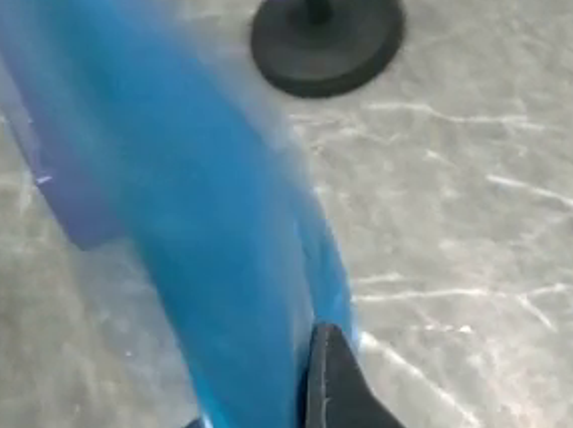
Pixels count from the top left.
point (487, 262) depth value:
46 cm.
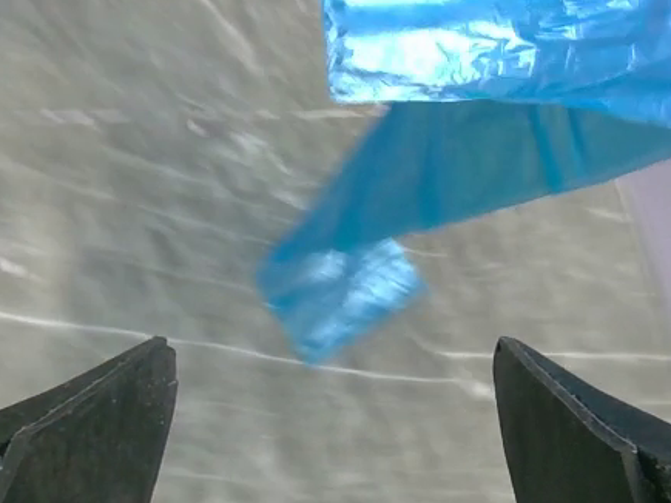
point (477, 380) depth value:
45 cm.
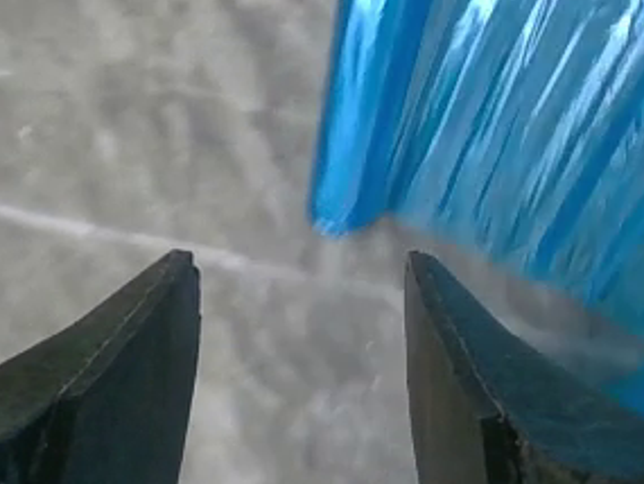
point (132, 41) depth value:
21 cm.
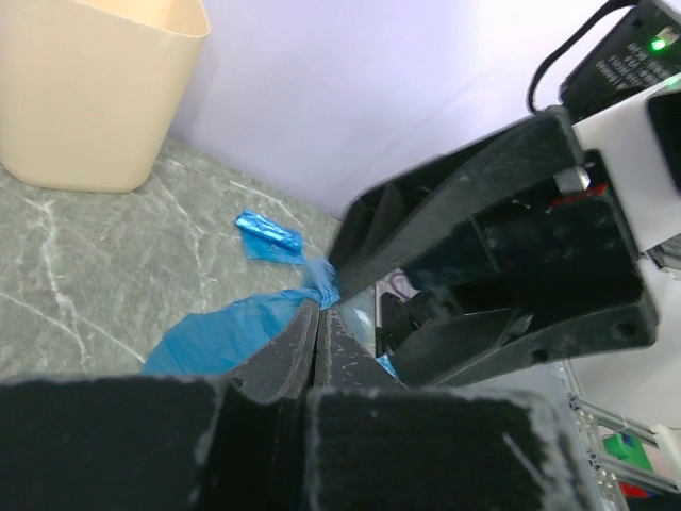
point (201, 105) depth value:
73 cm.
